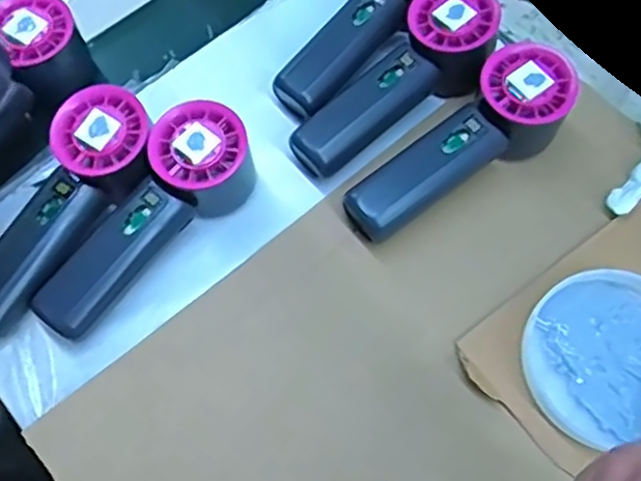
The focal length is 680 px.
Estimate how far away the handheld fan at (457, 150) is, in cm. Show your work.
Edge pixels: (372, 241), (564, 56)
Real size ≈ 16.1 cm
Size in pixels = √((564 - 372)² + (241 - 56)²) = 267 px
Depth = focal length × real size / size in pixels = 680 × 16.1 / 267 = 41.0 cm
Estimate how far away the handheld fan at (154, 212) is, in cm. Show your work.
Edge pixels: (240, 119), (42, 319)
Real size ≈ 16.4 cm
Size in pixels = √((240 - 42)² + (319 - 119)²) = 281 px
Depth = focal length × real size / size in pixels = 680 × 16.4 / 281 = 39.7 cm
